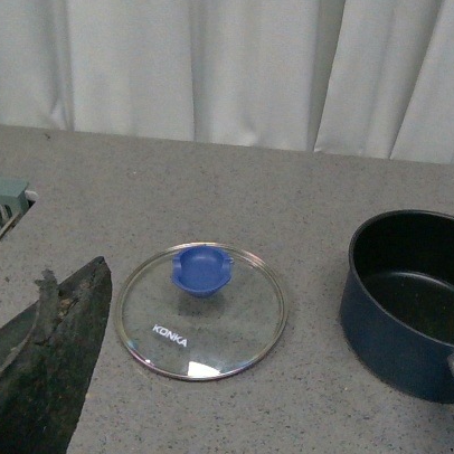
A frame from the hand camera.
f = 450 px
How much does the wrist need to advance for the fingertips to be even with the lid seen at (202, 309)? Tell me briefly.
Looks like 24.8 cm.

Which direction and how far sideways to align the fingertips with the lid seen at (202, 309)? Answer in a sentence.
That's 6.0 cm left.

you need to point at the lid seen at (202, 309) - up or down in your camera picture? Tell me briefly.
Down in the wrist-cam view.

